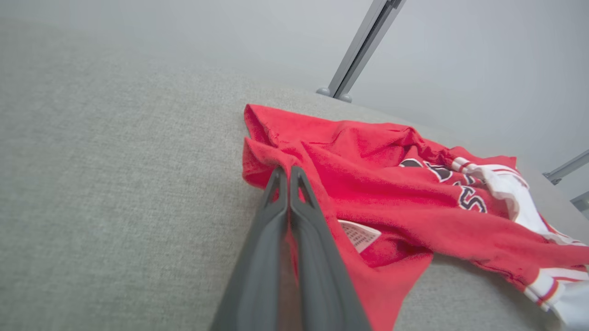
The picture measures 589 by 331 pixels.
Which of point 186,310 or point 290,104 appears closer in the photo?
point 186,310

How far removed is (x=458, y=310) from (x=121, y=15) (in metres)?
0.730

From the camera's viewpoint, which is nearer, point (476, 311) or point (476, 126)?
point (476, 311)

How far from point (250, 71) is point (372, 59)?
31.4 cm

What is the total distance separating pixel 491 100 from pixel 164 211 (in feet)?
2.932

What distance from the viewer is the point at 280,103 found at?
26.9 centimetres

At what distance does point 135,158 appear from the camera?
0.154 metres

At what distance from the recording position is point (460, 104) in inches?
26.75

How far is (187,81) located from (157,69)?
3.6 cm

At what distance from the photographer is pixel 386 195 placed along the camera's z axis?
17.1 centimetres

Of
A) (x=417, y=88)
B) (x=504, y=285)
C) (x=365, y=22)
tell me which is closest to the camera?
(x=504, y=285)

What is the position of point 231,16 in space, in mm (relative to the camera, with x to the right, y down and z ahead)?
(-139, -315, 491)

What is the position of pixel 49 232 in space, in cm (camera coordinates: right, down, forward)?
(-12.8, 3.8, 11.1)

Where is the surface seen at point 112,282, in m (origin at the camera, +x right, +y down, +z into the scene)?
(-0.090, 0.061, 0.107)

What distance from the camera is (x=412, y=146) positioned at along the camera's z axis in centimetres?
25.7

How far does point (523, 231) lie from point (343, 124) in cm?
19.8

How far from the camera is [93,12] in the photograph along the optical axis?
467 mm

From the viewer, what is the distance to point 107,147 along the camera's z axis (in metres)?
0.153

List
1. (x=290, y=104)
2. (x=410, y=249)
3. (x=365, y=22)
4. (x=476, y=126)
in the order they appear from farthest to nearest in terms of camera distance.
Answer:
(x=476, y=126)
(x=365, y=22)
(x=290, y=104)
(x=410, y=249)

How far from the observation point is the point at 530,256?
0.622 ft

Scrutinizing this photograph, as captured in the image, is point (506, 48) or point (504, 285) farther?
point (506, 48)

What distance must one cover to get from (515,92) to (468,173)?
0.653m

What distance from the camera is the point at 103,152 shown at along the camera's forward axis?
149 millimetres
